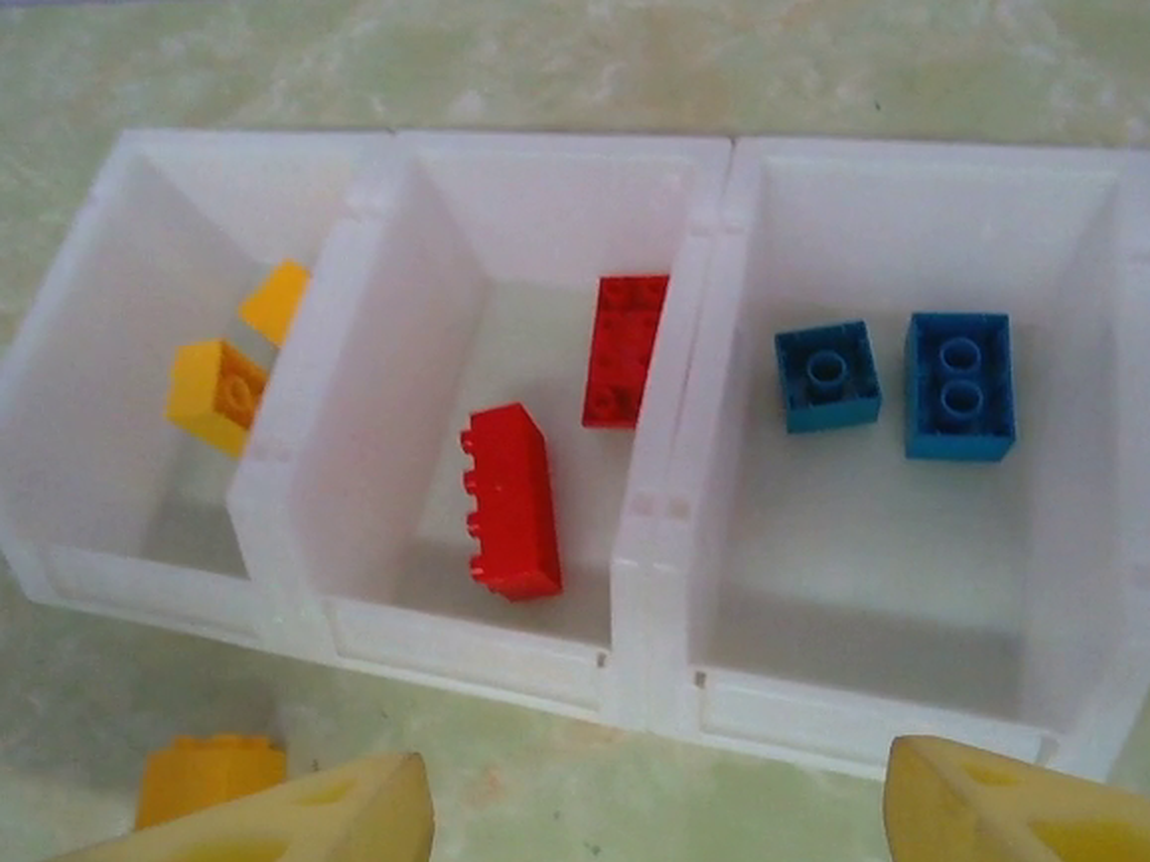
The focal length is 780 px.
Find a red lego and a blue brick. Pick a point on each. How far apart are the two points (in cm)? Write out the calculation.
Red lego: pixel (513, 521), depth ≈ 26.0 cm
Blue brick: pixel (827, 372), depth ≈ 27.6 cm
Gap in the image plane ≈ 12.1 cm
Depth gap = 27.6 - 26.0 = 1.6 cm
Distance = √(gap in the image plane² + depth gap²) = √(12.1² + 1.6²) = 12.2 cm
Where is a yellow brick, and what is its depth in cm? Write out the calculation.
Location: (271, 306)
Opposite edges: (256, 331), (303, 269)
Size in the image = √((303 - 256)² + (331 - 269)²) = 78 px
Actual size ≈ 3.2 cm
Depth = focal length × actual size / size in the image = 780 × 3.2 / 78 = 32.0 cm
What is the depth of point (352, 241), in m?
0.258
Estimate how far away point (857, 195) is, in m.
0.241
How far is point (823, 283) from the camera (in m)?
0.282
